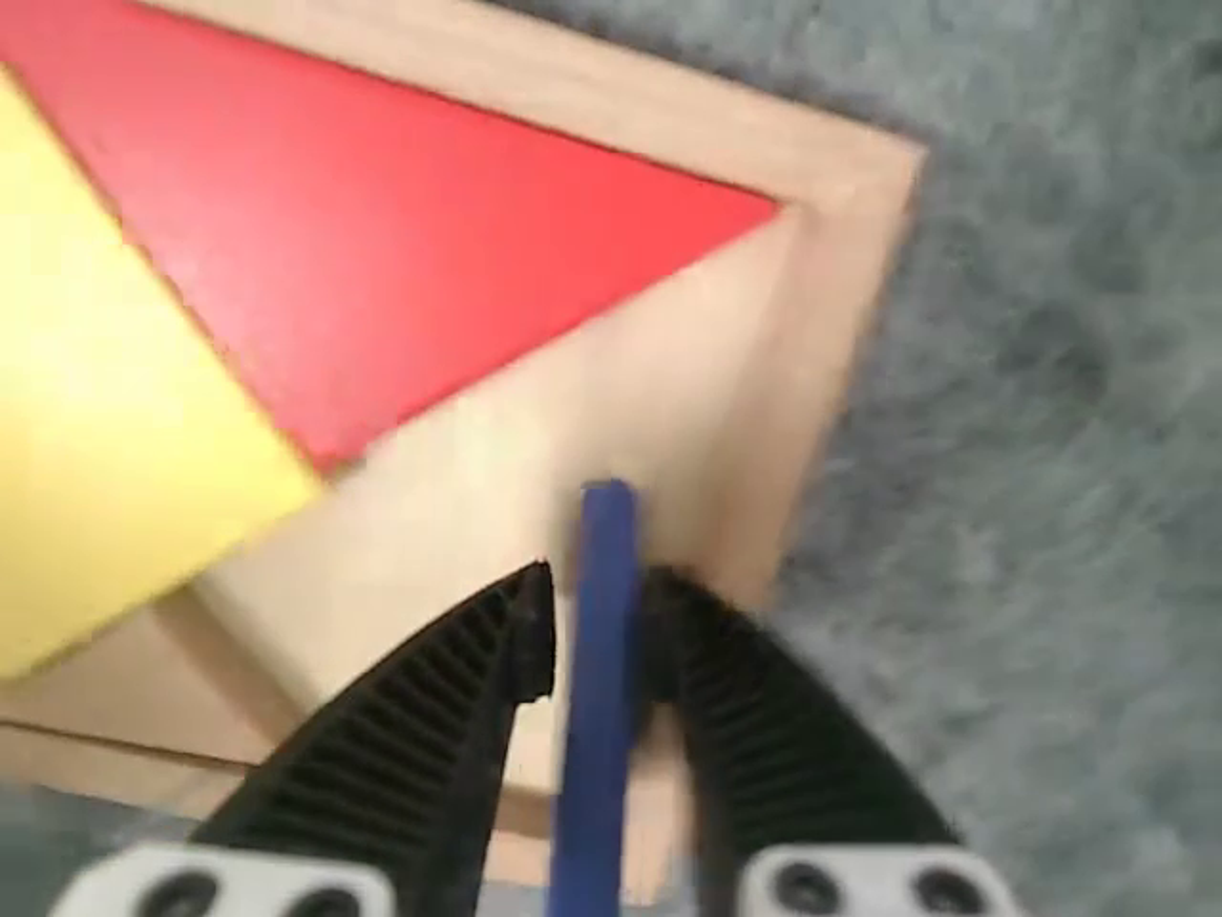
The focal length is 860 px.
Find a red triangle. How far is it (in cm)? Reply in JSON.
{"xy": [371, 239], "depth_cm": 10.3}
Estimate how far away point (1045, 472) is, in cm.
12.2
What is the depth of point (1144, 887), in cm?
14.8
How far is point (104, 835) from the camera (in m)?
0.147
